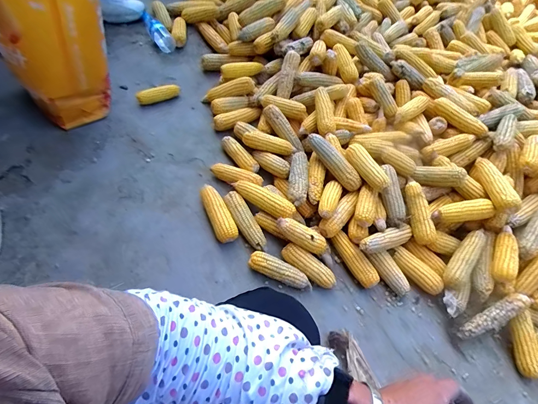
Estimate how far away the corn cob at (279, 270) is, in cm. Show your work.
Endpoints: (249, 256), (311, 285)
Actual span ≈ 17.0 cm
Span in pixels = √((311 - 249)² + (285 - 256)²) = 68 px
Focal length ≈ 320 px
Depth = focal length · actual span / span in pixels = 320 · 17.0 / 68 = 80.0 cm
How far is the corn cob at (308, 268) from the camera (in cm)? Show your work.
Endpoints: (284, 247), (335, 286)
Actual span ≈ 16.4 cm
Span in pixels = √((335 - 284)² + (286 - 247)²) = 64 px
Depth = focal length · actual span / span in pixels = 320 · 16.4 / 64 = 82.0 cm
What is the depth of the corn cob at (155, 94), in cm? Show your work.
Endpoints: (136, 99), (180, 88)
Actual span ≈ 14.7 cm
Span in pixels = √((180 - 136)² + (99 - 88)²) = 45 px
Depth = focal length · actual span / span in pixels = 320 · 14.7 / 45 = 104.5 cm
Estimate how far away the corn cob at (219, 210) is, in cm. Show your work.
Endpoints: (206, 184), (231, 241)
Actual span ≈ 16.6 cm
Span in pixels = √((231 - 206)² + (241 - 184)²) = 62 px
Depth = focal length · actual span / span in pixels = 320 · 16.6 / 62 = 85.7 cm
